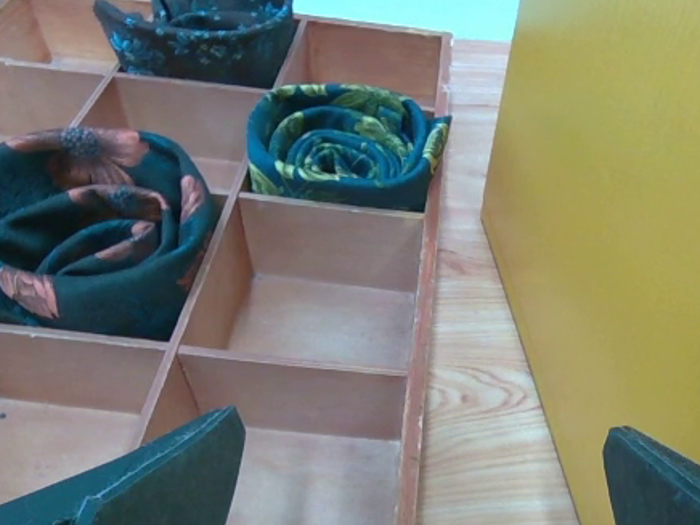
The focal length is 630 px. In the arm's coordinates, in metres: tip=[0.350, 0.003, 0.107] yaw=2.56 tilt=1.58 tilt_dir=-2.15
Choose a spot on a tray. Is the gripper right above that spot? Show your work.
Tray: pixel (416, 366)
Spot straight below the gripper: (412, 523)
Offset right in the image ~ 0.000 m
Offset up in the image ~ 0.057 m
Image right, in the arm's axes = (cos(yaw), sin(yaw)) = (cos(2.56), sin(2.56)) = (-0.836, 0.549)
Image up, in the arm's axes = (-sin(yaw), cos(yaw)) = (-0.549, -0.836)
Move = offset right * image right + offset up * image up = 0.000 * (-0.836, 0.549) + 0.057 * (-0.549, -0.836) = (-0.031, -0.048) m
Target = tip + move = (0.350, 0.003) + (-0.031, -0.048) = (0.319, -0.045) m
Length of the move = sqrt((-0.031)**2 + (-0.048)**2) = 0.057 m
Lined up (within 0.02 m)? 0.057 >= 0.02, so no
